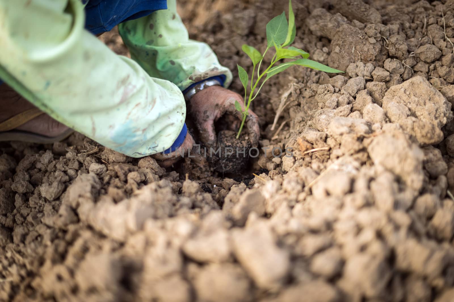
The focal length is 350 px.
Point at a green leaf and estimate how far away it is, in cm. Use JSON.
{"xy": [302, 64], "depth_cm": 46.6}
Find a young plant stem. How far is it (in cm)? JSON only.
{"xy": [253, 90], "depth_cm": 51.7}
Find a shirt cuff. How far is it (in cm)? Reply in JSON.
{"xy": [178, 140], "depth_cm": 49.4}
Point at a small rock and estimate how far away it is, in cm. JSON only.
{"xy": [261, 255], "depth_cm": 32.0}
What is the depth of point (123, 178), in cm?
45.5
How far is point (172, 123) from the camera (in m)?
0.469
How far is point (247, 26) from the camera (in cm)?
66.2
